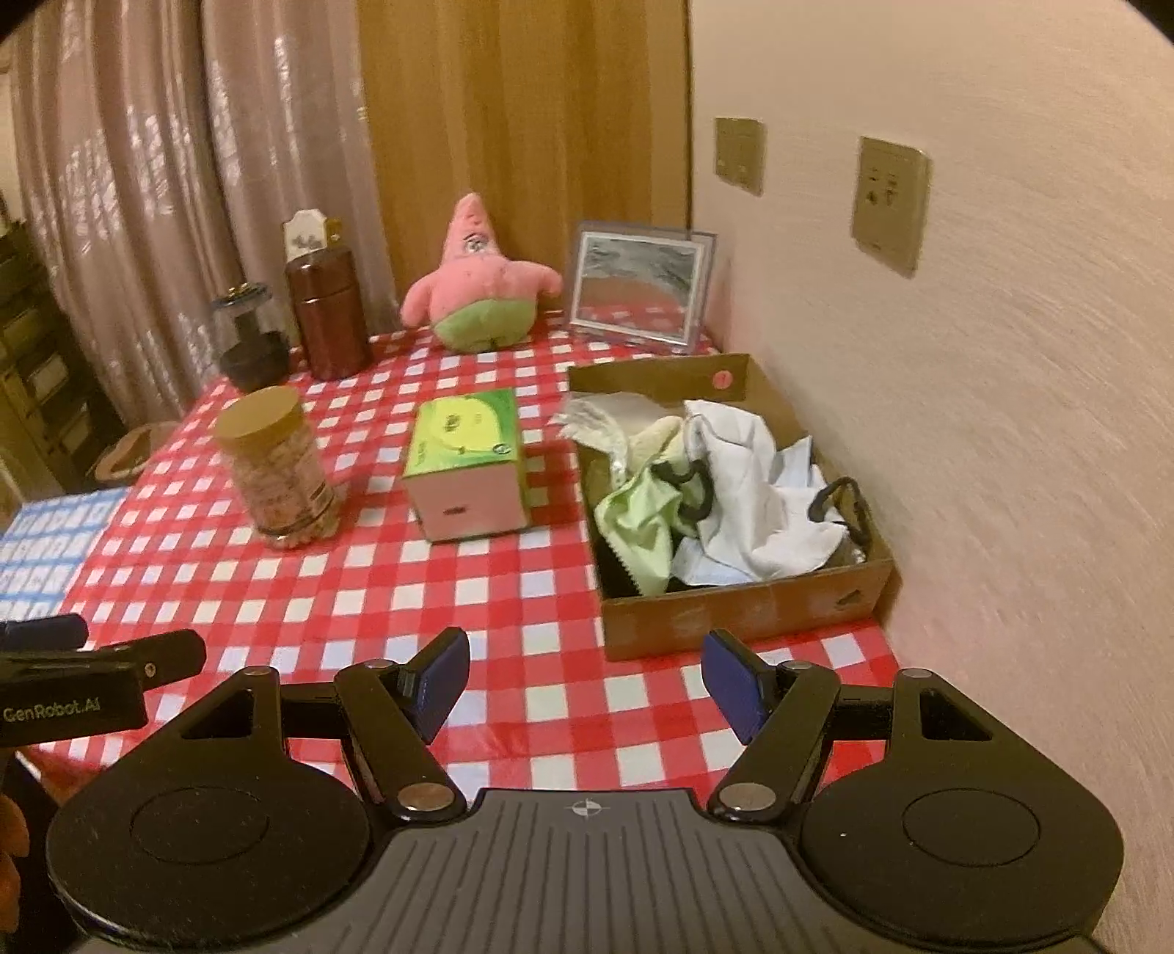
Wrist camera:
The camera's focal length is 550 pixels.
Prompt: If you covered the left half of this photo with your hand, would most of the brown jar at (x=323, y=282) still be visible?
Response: No

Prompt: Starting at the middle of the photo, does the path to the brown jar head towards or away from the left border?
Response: Towards

